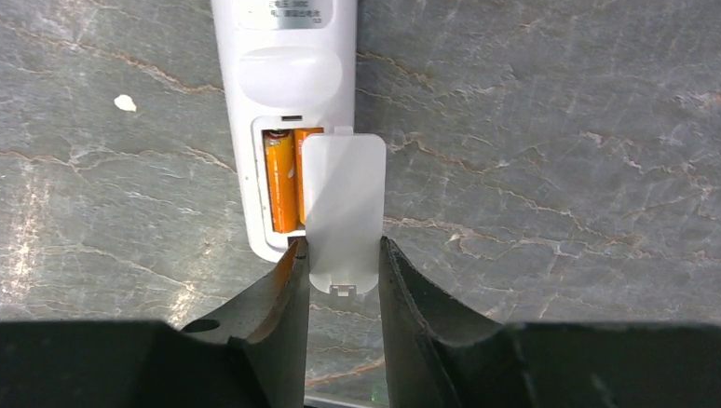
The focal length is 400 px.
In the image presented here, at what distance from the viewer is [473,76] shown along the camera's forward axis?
0.16m

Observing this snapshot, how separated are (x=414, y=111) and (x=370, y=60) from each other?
0.093 ft

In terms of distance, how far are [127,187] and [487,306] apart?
0.20 m

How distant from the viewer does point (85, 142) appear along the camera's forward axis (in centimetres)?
14.9

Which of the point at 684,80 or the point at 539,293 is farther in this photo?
the point at 539,293

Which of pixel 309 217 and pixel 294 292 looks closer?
pixel 294 292

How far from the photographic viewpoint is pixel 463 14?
14.4cm

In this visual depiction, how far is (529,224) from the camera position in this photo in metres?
0.21

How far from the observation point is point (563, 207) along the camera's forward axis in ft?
0.68

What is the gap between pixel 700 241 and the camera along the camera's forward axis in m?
0.24

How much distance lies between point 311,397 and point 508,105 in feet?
0.74

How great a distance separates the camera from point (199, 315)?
213mm

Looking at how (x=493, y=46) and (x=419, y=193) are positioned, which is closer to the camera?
(x=493, y=46)

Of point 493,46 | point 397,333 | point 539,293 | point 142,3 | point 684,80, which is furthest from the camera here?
point 539,293

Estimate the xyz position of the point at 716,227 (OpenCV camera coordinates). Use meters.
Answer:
(0.206, 0.014, 0.236)

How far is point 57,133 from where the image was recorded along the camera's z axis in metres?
0.14

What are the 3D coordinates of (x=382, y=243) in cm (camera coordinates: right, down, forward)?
(0.7, 1.3, 13.5)

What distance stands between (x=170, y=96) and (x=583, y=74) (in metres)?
0.16

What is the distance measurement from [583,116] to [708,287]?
0.615 ft

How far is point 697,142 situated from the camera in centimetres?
19.6

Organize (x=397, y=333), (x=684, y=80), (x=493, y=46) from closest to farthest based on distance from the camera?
1. (x=397, y=333)
2. (x=493, y=46)
3. (x=684, y=80)

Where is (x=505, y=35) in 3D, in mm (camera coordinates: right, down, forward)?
(54, -63, 151)
